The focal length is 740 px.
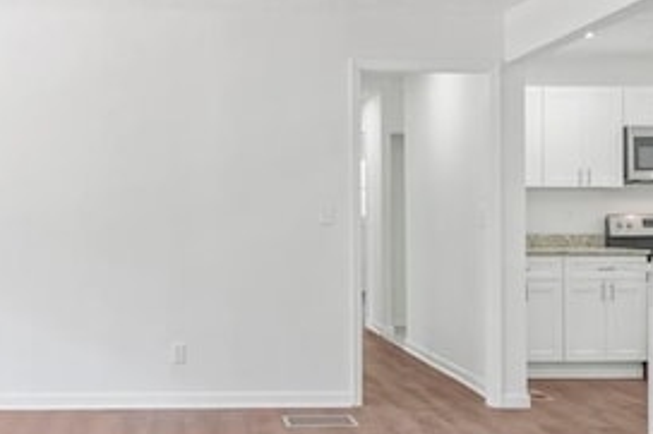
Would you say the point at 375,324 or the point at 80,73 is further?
the point at 375,324

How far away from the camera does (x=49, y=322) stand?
4434 mm

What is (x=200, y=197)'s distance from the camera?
183 inches

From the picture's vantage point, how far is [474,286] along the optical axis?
5.44m

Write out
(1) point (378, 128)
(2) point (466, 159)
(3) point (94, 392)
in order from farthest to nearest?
(1) point (378, 128) → (2) point (466, 159) → (3) point (94, 392)

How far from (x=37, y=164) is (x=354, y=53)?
6.98ft

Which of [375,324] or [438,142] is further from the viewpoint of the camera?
[375,324]

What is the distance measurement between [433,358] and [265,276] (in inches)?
84.3

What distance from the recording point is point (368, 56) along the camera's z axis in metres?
4.86

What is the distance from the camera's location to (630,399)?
17.5ft

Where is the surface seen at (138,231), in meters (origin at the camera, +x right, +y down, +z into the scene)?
(-1.20, 0.09, 4.57)

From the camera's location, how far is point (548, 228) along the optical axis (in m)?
6.59

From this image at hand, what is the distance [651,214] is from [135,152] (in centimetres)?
434

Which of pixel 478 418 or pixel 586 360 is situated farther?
pixel 586 360

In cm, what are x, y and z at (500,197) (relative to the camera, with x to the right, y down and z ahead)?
(108, -12, 507)

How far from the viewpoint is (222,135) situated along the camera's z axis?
4.68 m

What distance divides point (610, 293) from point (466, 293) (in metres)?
1.15

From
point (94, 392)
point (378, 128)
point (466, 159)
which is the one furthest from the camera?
point (378, 128)

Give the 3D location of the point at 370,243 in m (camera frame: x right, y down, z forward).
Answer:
(0.44, 0.29, 8.44)

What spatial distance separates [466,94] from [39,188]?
309 centimetres

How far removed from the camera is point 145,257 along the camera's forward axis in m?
4.57

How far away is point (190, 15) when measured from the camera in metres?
4.61

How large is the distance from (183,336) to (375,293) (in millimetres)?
3809
